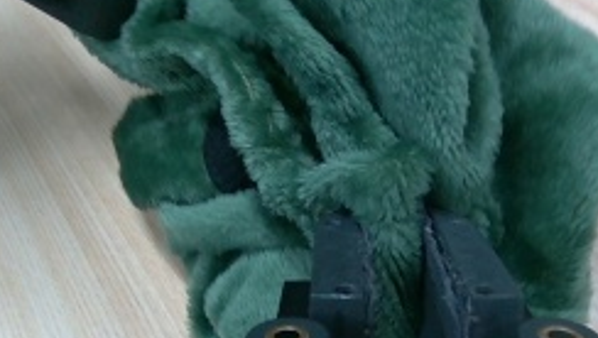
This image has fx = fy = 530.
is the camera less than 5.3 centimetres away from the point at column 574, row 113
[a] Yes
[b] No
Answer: b
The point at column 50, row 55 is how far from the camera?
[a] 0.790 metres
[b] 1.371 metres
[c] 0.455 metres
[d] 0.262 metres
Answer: d
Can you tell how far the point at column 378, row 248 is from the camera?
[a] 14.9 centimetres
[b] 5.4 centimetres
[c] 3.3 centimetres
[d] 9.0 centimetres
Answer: d
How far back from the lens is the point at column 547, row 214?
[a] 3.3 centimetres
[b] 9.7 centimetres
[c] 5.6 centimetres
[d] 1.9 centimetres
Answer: b
